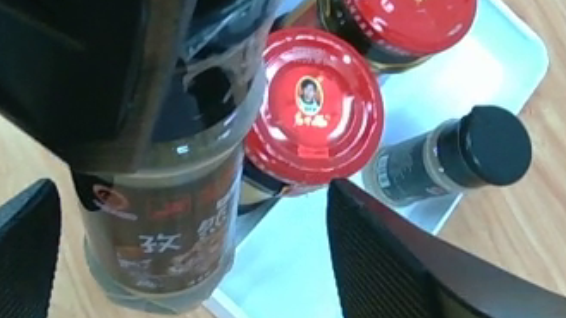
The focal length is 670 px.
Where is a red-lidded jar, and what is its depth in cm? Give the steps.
Location: (315, 133)
Edges: (301, 191), (335, 39)
Size in pixels = sqrt((335 - 301)**2 + (191 - 39)**2) = 156 px
True size ~ 6.5 cm
Distance from the camera = focal length * true size / size in pixels = 670 * 6.5 / 156 = 27.9 cm
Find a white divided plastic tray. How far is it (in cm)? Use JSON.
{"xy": [277, 299], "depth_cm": 38.5}
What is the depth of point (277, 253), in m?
0.392
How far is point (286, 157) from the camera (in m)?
0.258
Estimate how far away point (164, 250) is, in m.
0.135
